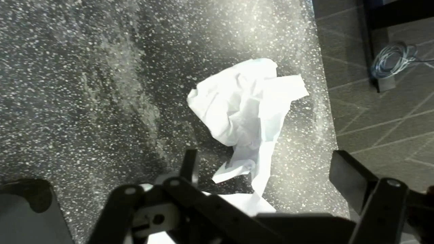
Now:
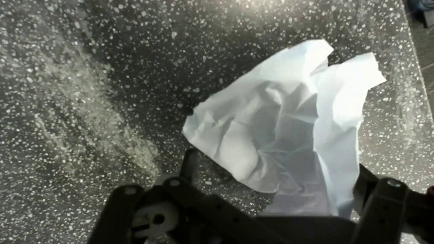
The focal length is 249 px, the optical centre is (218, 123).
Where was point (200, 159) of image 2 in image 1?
[186, 125]
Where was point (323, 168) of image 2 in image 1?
[259, 127]
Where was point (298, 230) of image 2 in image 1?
on the gripper
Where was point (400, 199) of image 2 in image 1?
on the gripper
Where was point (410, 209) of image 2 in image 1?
on the gripper
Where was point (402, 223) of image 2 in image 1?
on the gripper
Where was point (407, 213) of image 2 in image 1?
on the gripper
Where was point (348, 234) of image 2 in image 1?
on the gripper
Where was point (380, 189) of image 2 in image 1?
on the gripper
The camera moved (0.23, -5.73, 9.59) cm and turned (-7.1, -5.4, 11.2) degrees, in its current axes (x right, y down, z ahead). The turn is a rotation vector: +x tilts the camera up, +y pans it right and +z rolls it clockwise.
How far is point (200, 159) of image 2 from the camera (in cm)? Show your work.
In image 1: (186, 125)
Lens distortion: small
Without the rotation = (186, 125) rotated by (7.1, 5.4, -11.2) degrees = (207, 98)
Shift in y = 98 - 159 = -61 px
Pixels from centre = 98 - 123 = -25 px
Depth = (focal length × move down - pixels from centre × move ahead) / shift = (249 × (-5.73) - (-25) × 9.59) / (-61) = (-1426.77 - (-239.75)) / (-61) = -1187.02 / (-61) = 19.5 cm
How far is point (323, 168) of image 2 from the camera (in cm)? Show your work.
In image 1: (259, 127)
Lens distortion: small
Without the rotation = (259, 127) rotated by (7.1, 5.4, -11.2) degrees = (281, 85)
Shift in y = 85 - 168 = -83 px
Pixels from centre = 85 - 123 = -38 px
Depth = (focal length × move down - pixels from centre × move ahead) / shift = (249 × (-5.73) - (-38) × 9.59) / (-83) = (-1426.77 - (-364.42)) / (-83) = -1062.35 / (-83) = 12.8 cm
